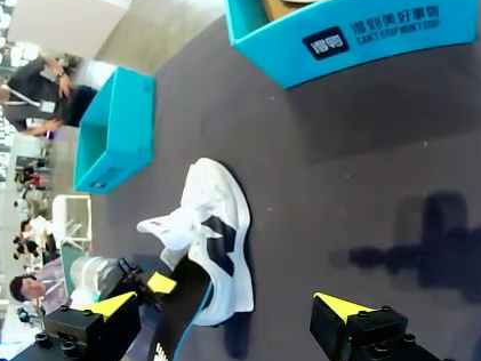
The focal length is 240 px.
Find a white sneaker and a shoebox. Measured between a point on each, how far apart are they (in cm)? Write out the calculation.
White sneaker: at (206, 229), depth ≈ 36.7 cm
Shoebox: at (117, 122), depth ≈ 55.4 cm
Offset across the image ≈ 36.2 cm
Depth offset = 55.4 − 36.7 = 18.7 cm
Total distance = √(offset across the image² + depth offset²) = √(36.2² + 18.7²) = 40.7 cm
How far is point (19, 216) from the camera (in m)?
5.382
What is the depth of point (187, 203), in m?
0.396
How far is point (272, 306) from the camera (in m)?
0.368
